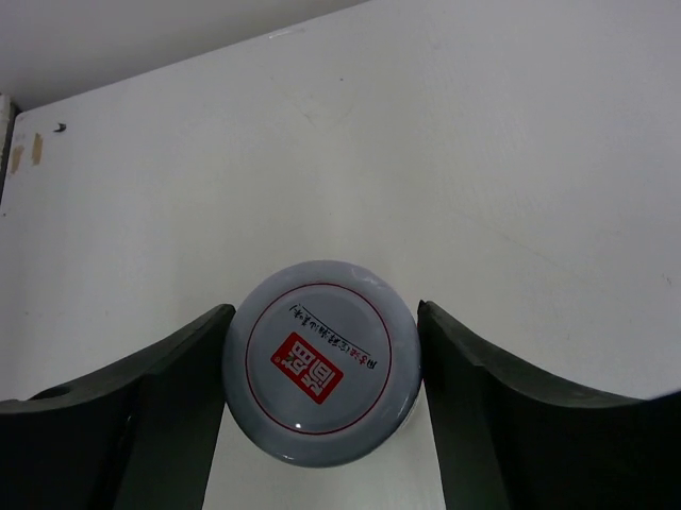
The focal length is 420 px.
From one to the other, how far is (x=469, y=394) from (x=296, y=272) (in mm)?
61

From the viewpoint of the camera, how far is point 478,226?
0.732 ft

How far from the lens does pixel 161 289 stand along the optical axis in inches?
9.91

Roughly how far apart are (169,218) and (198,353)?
18.5 cm

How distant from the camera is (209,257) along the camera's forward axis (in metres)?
0.252

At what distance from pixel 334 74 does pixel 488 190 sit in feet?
0.437

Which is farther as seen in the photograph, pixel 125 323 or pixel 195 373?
pixel 125 323

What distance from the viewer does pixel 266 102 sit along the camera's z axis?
287 mm

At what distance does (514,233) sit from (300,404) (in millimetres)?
155

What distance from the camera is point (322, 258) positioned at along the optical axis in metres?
0.235

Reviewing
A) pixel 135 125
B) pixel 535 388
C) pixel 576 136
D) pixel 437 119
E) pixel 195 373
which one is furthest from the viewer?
pixel 135 125

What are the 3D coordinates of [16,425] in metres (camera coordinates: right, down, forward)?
(-0.038, 0.020, 0.049)

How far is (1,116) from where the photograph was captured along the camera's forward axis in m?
0.342

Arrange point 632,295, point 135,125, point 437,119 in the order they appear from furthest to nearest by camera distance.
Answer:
point 135,125
point 437,119
point 632,295

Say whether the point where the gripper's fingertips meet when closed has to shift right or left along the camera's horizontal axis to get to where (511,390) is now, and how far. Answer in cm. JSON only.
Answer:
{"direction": "right", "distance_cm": 3.4}

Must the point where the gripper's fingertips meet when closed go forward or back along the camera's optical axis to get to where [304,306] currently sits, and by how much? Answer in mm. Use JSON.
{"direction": "back", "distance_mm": 29}

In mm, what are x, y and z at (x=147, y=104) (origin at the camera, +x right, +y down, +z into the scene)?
(-146, -115, 313)

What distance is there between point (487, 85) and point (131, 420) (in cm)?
25.7

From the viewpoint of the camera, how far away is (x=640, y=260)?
200 mm

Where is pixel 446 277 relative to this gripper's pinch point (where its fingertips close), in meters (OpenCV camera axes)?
(0.059, -0.009, 0.068)

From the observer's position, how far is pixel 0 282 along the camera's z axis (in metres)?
0.281

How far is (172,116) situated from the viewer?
302 millimetres

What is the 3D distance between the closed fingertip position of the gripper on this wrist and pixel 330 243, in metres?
0.093

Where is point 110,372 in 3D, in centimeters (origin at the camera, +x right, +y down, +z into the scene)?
(-4.9, 2.4, 8.7)

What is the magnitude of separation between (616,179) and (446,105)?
102mm

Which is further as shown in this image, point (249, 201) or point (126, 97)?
point (126, 97)

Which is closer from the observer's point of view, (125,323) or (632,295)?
(632,295)
